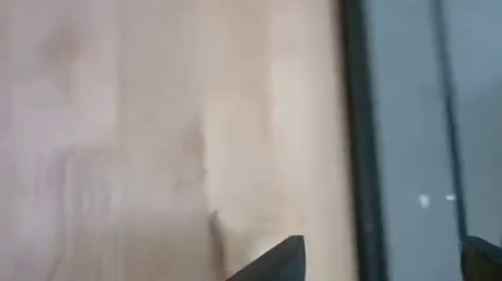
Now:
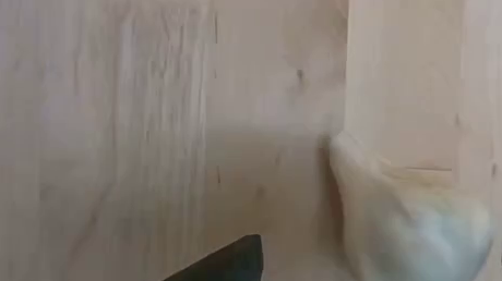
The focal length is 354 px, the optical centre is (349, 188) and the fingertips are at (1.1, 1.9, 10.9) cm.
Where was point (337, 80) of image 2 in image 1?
[199, 179]
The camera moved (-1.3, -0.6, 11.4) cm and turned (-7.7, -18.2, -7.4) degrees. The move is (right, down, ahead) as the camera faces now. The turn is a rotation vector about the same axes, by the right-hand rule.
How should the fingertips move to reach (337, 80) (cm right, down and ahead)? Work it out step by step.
In image 1: (199, 179)
Lens distortion: small
Without the rotation = (199, 179) rotated by (7.7, 18.2, 7.4) degrees = (323, 122)
Parallax in y = 122 - 80 = 42 px
Pixels from centre = 122 - 188 = -66 px
Depth = (focal length * move down - pixels from centre * move ahead) / parallax = (354 * (-0.6) - (-66) * 11.4) / 42 = (-212.4 - (-752.4)) / 42 = 540 / 42 = 12.9 cm
Right of the camera = (x - centre x) * depth / focal length = (337 - 349) * 12.9 / 354 = -0.4 cm
Down from the camera = (y - centre y) * depth / focal length = (80 - 188) * 12.9 / 354 = -3.9 cm
From the fingertips = (right, down, depth) - fingertips = (-0.4, -3.9, 12.9) - (1.1, 1.9, 10.9) = (-1.5, -5.8, 2.0) cm
If I closed now, would that point be between the fingertips? no
